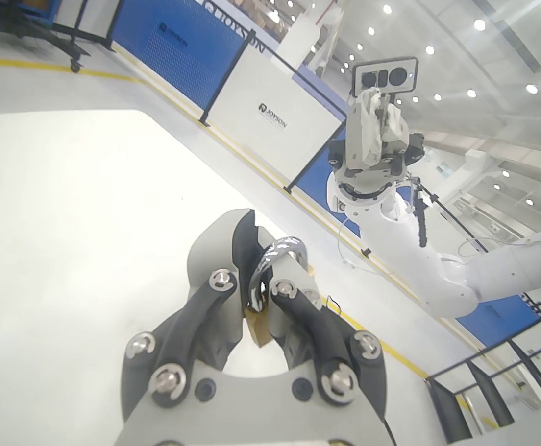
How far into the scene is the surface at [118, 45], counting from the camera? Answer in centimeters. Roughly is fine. 269 centimeters
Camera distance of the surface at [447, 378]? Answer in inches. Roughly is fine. 89 inches
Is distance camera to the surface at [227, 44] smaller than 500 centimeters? Yes
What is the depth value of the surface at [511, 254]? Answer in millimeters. 405 millimeters
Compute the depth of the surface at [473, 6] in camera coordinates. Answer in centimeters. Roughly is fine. 329 centimeters
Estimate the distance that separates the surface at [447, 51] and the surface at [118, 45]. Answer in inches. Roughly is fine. 208 inches
